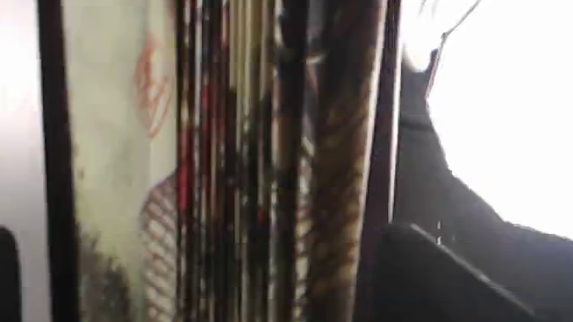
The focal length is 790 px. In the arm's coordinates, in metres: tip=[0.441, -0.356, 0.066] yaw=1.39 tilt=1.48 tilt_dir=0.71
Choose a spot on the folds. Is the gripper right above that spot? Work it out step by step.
Folds: at (232, 131)
Going straight down, the gripper lands at: (103, 273)
Offset right in the image: about 0.032 m
Offset up in the image: about -0.010 m, ignoring height (the point only appears above the landing spot because of the viewpoint)
Image right, in the arm's axes = (cos(yaw), sin(yaw)) = (cos(1.39), sin(1.39)) = (0.180, 0.984)
Image up, in the arm's axes = (-sin(yaw), cos(yaw)) = (-0.984, 0.180)
Move = offset right * image right + offset up * image up = 0.032 * (0.180, 0.984) + (-0.010) * (-0.984, 0.180) = (0.016, 0.030) m
Goal = tip + move = (0.441, -0.356) + (0.016, 0.030) = (0.457, -0.326) m
Length of the move = sqrt(0.016^2 + 0.030^2) = 0.034 m
Lined up (within 0.02 m)? 0.034 >= 0.02, so no
